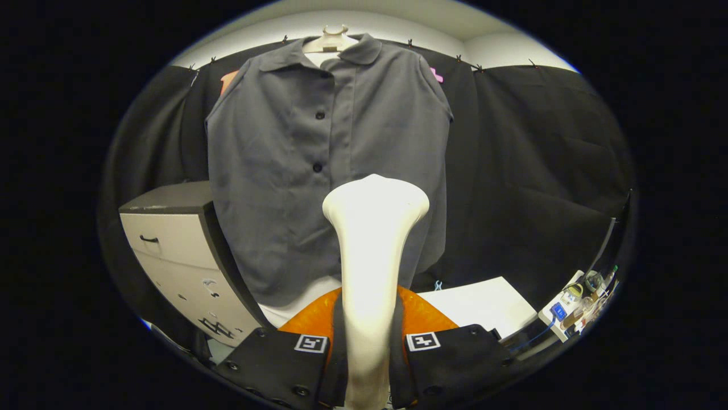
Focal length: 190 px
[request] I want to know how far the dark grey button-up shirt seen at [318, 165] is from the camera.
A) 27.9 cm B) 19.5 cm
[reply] A
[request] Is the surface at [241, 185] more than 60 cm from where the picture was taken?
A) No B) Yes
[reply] A
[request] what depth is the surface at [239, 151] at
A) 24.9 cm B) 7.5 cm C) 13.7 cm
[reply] A
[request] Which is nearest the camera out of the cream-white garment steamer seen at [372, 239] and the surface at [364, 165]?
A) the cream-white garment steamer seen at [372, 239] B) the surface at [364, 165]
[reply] A
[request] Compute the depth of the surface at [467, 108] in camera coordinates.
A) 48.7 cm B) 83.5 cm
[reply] B
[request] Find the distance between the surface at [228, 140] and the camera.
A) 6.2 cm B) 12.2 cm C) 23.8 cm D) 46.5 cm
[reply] C
